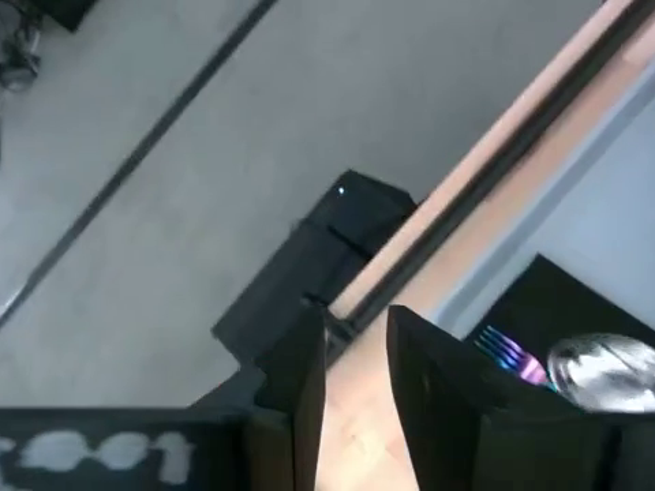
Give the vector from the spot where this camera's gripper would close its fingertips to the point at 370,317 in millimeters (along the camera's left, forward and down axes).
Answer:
(-36, 353, 55)

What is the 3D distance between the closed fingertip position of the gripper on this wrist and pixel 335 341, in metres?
0.355

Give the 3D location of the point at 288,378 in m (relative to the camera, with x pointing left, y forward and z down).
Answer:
(0.006, 0.068, 0.021)

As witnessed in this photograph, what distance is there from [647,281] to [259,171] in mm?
1292

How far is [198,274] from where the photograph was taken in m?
1.508

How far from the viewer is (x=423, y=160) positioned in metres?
1.370

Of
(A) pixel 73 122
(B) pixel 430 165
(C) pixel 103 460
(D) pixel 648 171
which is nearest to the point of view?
(C) pixel 103 460

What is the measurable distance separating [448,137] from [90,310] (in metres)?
1.392

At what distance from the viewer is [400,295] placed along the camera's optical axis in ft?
1.536

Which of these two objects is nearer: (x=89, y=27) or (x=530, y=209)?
(x=530, y=209)

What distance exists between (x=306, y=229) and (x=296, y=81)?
895 mm

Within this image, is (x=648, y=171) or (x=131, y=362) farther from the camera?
(x=131, y=362)

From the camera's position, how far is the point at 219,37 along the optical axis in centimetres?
177.3

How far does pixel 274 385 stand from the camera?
66mm

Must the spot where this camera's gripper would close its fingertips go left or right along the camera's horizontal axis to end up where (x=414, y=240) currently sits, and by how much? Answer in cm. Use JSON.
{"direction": "right", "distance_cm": 8.2}

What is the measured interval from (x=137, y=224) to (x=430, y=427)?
1.738 metres

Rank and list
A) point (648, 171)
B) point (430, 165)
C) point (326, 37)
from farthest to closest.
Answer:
point (326, 37) → point (430, 165) → point (648, 171)

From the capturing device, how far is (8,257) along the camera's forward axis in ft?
5.920

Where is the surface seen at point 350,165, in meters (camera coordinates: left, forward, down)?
(-0.072, 1.443, -0.259)

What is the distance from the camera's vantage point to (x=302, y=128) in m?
1.538

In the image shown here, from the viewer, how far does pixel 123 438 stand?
34 millimetres

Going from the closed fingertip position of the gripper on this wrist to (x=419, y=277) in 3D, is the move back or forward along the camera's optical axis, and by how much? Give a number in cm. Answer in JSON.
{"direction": "forward", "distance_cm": 35.7}

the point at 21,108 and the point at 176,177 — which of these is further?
the point at 21,108

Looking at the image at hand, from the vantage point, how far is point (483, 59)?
1.401 meters

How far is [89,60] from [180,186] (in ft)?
2.919

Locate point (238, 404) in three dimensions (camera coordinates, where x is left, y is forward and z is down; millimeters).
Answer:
(12, 61, 22)

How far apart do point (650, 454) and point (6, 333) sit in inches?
84.14
